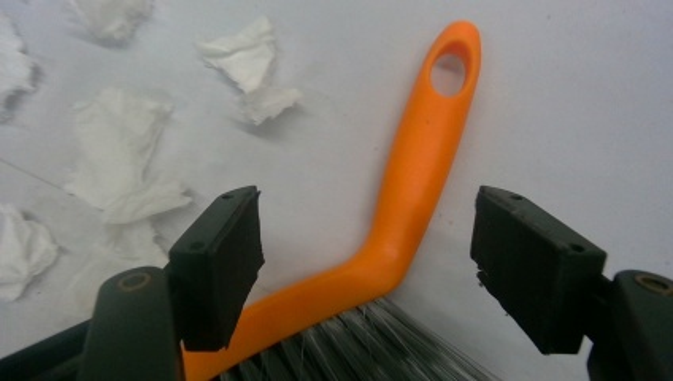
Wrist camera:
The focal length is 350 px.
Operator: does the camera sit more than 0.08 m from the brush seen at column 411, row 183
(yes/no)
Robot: Yes
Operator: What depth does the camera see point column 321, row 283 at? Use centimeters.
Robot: Approx. 12.7 cm
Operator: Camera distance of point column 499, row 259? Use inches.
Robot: Approx. 3.4 in
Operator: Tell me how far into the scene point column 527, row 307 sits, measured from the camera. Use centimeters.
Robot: Approx. 7.5 cm
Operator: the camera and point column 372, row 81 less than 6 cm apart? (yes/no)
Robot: No
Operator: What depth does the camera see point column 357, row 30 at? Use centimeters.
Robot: Approx. 16.0 cm
